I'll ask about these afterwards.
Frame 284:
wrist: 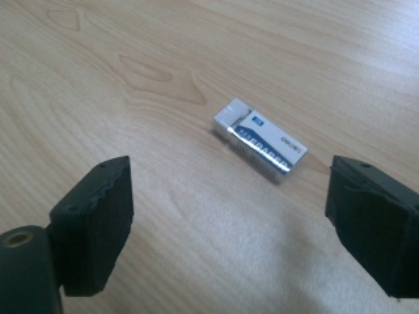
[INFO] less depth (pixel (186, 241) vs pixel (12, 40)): pixel (186, 241)
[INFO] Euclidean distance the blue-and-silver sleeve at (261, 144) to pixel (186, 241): 5.4cm
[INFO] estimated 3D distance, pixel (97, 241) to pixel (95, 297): 5.7cm
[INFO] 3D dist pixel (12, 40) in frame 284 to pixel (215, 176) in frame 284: 15.6cm
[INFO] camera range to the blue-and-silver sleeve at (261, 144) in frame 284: 12.9cm
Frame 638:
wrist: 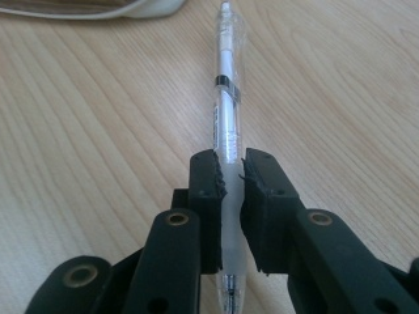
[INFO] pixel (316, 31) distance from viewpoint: 17.0cm
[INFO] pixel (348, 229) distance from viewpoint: 6.5cm
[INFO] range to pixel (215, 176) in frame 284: 13.3cm
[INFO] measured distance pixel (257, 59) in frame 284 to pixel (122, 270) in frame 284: 13.2cm
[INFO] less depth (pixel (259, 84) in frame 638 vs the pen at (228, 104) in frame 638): the pen at (228, 104) in frame 638
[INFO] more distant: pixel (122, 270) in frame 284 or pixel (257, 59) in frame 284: pixel (257, 59) in frame 284
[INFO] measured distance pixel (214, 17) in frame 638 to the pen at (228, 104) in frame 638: 10.4cm
